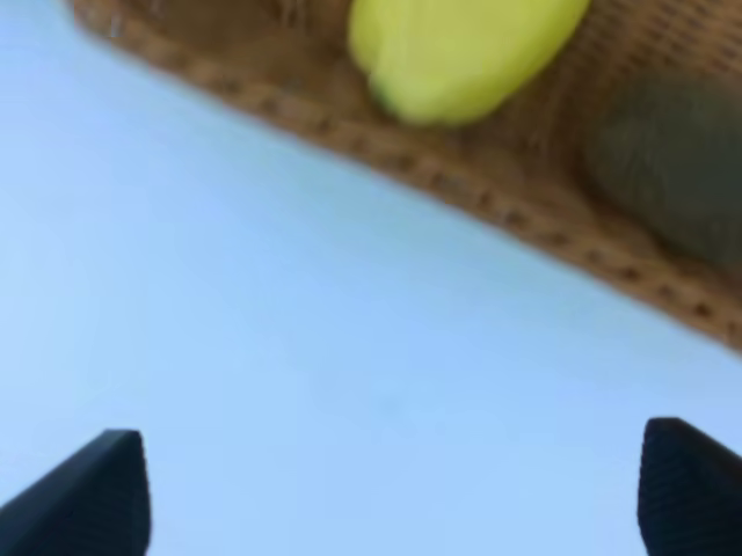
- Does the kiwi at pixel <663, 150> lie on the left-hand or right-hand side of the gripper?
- right
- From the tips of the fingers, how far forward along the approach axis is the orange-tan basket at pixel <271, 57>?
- roughly 14.6 cm
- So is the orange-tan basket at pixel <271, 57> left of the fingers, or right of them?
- left
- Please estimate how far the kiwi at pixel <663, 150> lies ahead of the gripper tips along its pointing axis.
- roughly 14.8 cm
